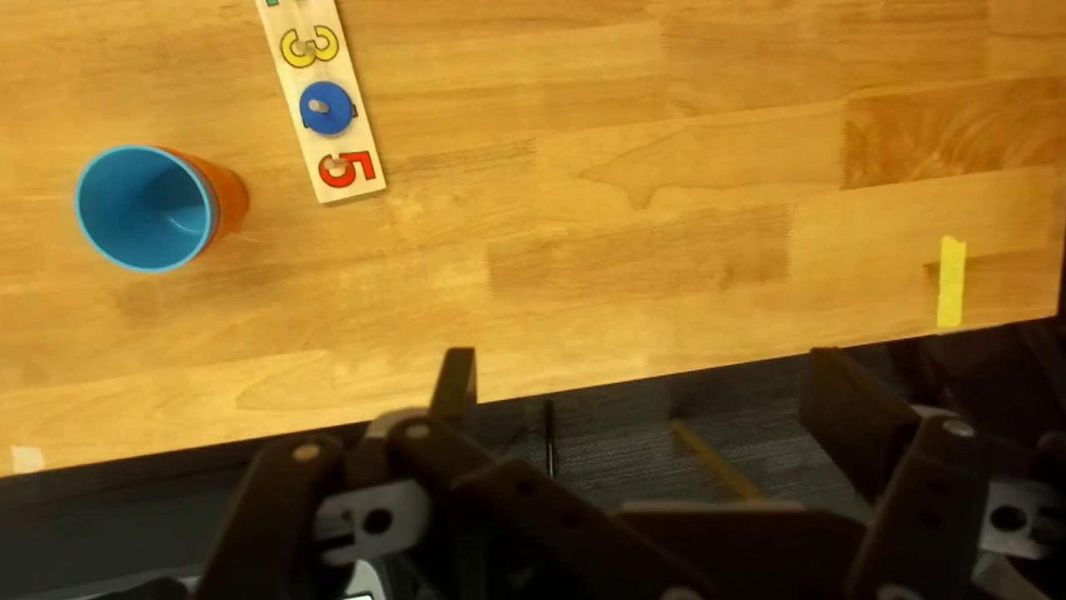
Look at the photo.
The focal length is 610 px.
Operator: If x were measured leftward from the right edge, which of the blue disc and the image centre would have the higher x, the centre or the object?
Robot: The object
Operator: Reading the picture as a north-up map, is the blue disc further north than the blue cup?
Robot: Yes
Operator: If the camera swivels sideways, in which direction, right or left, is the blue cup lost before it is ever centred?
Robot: Right
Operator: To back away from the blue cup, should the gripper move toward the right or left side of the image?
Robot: Right
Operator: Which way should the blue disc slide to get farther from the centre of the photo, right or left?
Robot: Left
